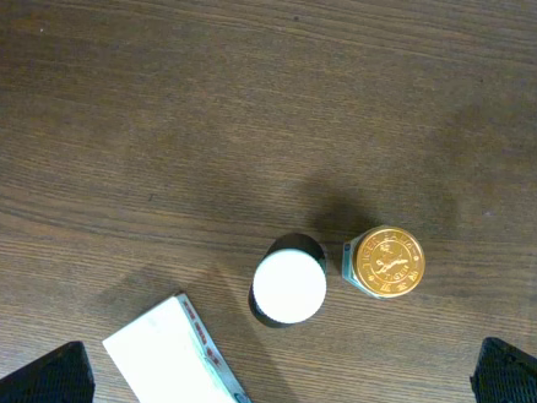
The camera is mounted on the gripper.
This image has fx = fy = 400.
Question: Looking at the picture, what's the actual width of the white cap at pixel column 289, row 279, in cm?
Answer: 3.0

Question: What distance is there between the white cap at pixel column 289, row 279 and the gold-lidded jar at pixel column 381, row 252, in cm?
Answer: 7.8

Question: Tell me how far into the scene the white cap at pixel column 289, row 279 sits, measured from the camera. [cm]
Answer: 16.2

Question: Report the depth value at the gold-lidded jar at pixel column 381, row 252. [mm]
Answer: 221

